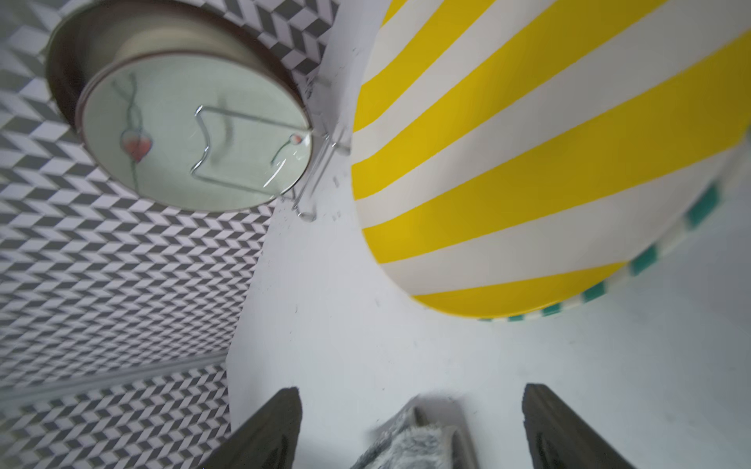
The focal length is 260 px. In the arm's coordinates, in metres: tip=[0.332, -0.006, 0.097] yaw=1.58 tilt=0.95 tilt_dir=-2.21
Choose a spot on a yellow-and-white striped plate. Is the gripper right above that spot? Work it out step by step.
Yellow-and-white striped plate: at (529, 163)
Going straight down, the gripper lands at: (493, 340)
Gap right in the picture ≈ 0.023 m
Gap up in the picture ≈ 0.090 m
Picture right, in the arm's axes = (cos(yaw), sin(yaw)) = (cos(1.58), sin(1.58)) = (-0.009, 1.000)
Picture up, in the arm's axes = (-sin(yaw), cos(yaw)) = (-1.000, -0.009)
Move = gap right · picture right + gap up · picture up = 0.023 · (-0.009, 1.000) + 0.090 · (-1.000, -0.009) = (-0.090, 0.022) m
Goal = tip + move = (0.332, -0.006) + (-0.090, 0.022) = (0.242, 0.016) m
Distance to move = √((-0.090)² + 0.022²) = 0.093 m
Lined up (within 0.02 m)? 0.093 ≥ 0.02, so no
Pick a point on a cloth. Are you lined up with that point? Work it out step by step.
Cloth: at (409, 446)
Going straight down, the gripper lands at: (493, 340)
Gap right in the picture ≈ -0.057 m
Gap up in the picture ≈ -0.079 m
Picture right, in the arm's axes = (cos(yaw), sin(yaw)) = (cos(1.58), sin(1.58)) = (-0.009, 1.000)
Picture up, in the arm's axes = (-sin(yaw), cos(yaw)) = (-1.000, -0.009)
Move = gap right · picture right + gap up · picture up = -0.057 · (-0.009, 1.000) + (-0.079) · (-1.000, -0.009) = (0.080, -0.056) m
Goal = tip + move = (0.332, -0.006) + (0.080, -0.056) = (0.412, -0.062) m
Distance to move = √(0.080² + (-0.056)²) = 0.098 m
Lined up (within 0.02 m)? 0.098 ≥ 0.02, so no
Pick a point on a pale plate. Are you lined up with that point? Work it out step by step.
Pale plate: at (194, 133)
Going straight down, the gripper lands at: (493, 340)
Gap right in the picture ≈ -0.207 m
Gap up in the picture ≈ 0.144 m
Picture right, in the arm's axes = (cos(yaw), sin(yaw)) = (cos(1.58), sin(1.58)) = (-0.009, 1.000)
Picture up, in the arm's axes = (-sin(yaw), cos(yaw)) = (-1.000, -0.009)
Move = gap right · picture right + gap up · picture up = -0.207 · (-0.009, 1.000) + 0.144 · (-1.000, -0.009) = (-0.142, -0.208) m
Goal = tip + move = (0.332, -0.006) + (-0.142, -0.208) = (0.190, -0.214) m
Distance to move = √((-0.142)² + (-0.208)²) = 0.252 m
Lined up (within 0.02 m)? 0.252 ≥ 0.02, so no
